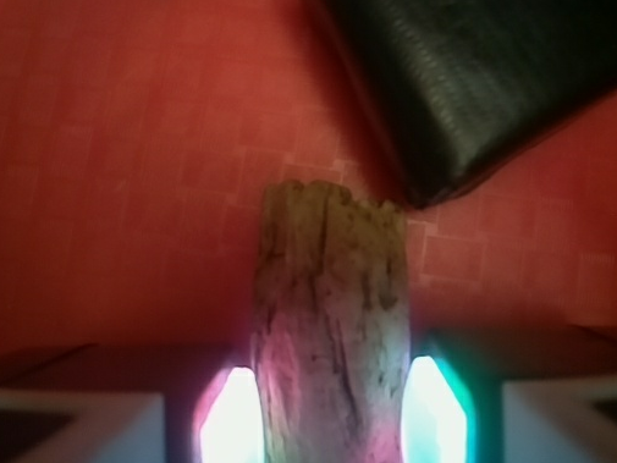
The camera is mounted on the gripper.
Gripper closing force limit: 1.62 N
**Is the spot at pixel column 453, row 6 further back in the scene than the spot at pixel column 436, row 215?**
no

**What depth would a depth sensor at the camera report for the spot at pixel column 539, row 58 (inches)? Round it. Digits only.**
2

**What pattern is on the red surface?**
It has a faint grid of small squares and rectangles, like a woven or tiled pattern.

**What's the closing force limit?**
The gripper's closing force limit is 1.62 N.

**What's the distance from my viewpoint to the black box at column 495, row 39 (inches)? Round it. Digits only.**
2

**What's the distance from my viewpoint to the spot at pixel column 430, row 10 (inches)? Round it. Digits only.**
2

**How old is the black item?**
Can't tell from the photo

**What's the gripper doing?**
Gripping or reaching for an object

